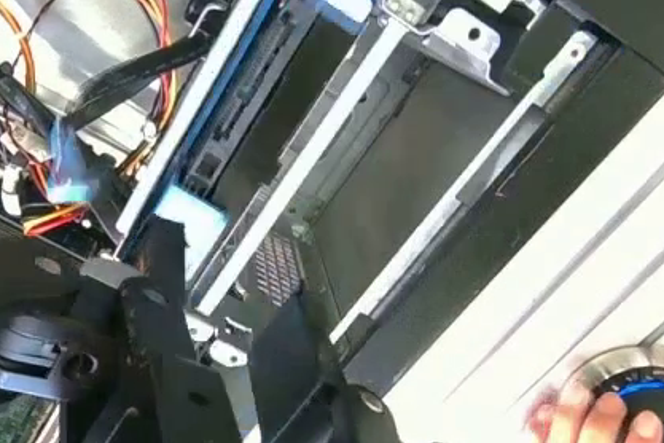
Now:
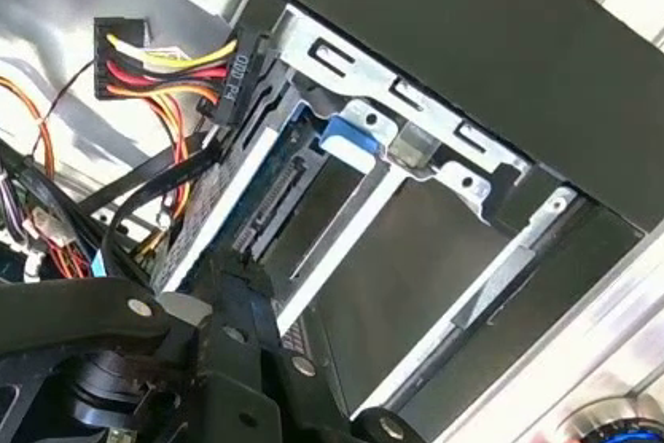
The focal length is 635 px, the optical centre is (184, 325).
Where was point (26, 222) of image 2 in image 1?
[4, 136]
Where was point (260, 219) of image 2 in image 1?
[246, 87]
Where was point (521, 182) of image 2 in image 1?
[534, 26]
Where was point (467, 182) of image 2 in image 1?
[474, 34]
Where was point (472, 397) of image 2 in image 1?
[479, 285]
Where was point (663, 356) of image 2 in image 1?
out of view
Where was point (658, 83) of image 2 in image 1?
out of view
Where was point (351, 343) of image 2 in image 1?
[348, 265]
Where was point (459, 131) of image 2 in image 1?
out of view
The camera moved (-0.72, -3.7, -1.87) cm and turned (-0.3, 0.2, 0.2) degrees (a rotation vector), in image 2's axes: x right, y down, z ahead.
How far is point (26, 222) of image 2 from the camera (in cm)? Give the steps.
In image 1: (4, 136)
Lens distortion: small
Corrected for the turn = (4, 136) rotated by (0.3, -0.2, -0.2) degrees = (1, 133)
Parallax in y = 133 - 222 = -89 px
Pixels from centre = 133 - 325 = -192 px
Depth = (focal length * move down - pixels from centre * move ahead) / parallax = (635 * (-3.7) - (-192) * (-1.87)) / (-89) = (-2349.5 - 359.04) / (-89) = -2708.54 / (-89) = 30.4 cm
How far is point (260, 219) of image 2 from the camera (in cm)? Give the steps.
In image 1: (246, 87)
Lens distortion: small
Corrected for the turn = (246, 87) rotated by (0.3, -0.2, -0.2) degrees = (243, 83)
Parallax in y = 83 - 219 = -136 px
Pixels from centre = 83 - 325 = -242 px
Depth = (focal length * move down - pixels from centre * move ahead) / parallax = (635 * (-3.7) - (-242) * (-1.87)) / (-136) = (-2349.5 - 452.54) / (-136) = -2802.04 / (-136) = 20.6 cm
